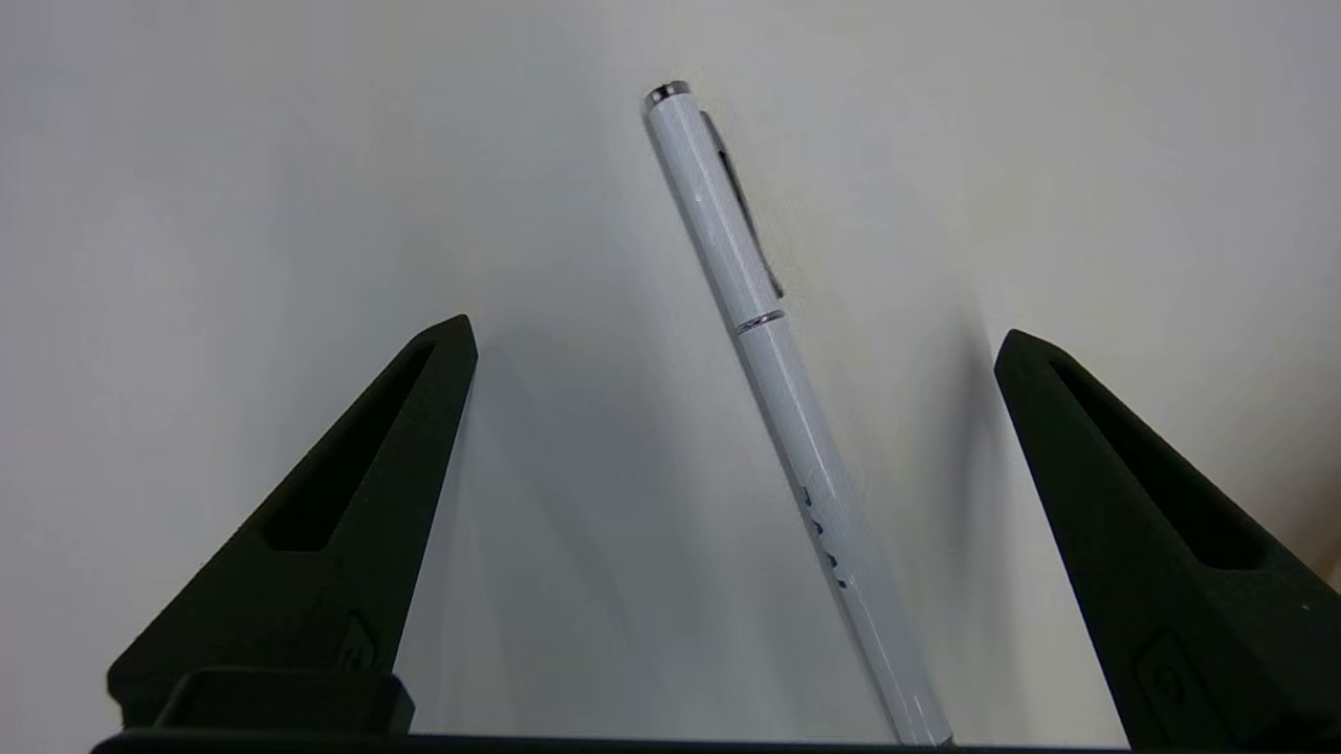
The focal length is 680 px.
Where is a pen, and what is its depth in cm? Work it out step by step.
Position in the image: (779, 407)
Edges: (767, 429), (821, 407)
Size in the image = sqrt((821 - 767)^2 + (429 - 407)^2) = 58 px
True size: about 1.2 cm
Depth = focal length * true size / size in the image = 680 * 1.2 / 58 = 14.1 cm
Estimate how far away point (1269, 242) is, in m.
0.152
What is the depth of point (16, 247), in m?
0.130
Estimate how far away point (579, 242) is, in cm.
14.2
